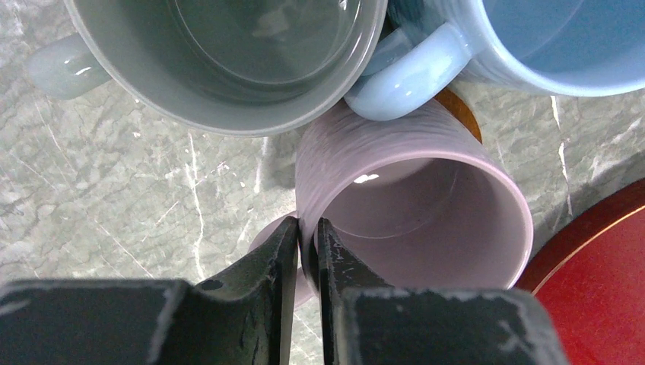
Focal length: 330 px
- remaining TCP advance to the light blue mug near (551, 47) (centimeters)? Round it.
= 7
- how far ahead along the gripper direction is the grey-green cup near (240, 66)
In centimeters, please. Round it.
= 8
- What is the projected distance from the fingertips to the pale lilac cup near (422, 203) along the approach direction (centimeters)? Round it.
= 4
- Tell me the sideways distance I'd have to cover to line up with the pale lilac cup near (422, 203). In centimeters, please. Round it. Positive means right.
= 7
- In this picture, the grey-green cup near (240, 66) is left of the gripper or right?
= left
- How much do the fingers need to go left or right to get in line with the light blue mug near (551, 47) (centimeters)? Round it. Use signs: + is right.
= 11
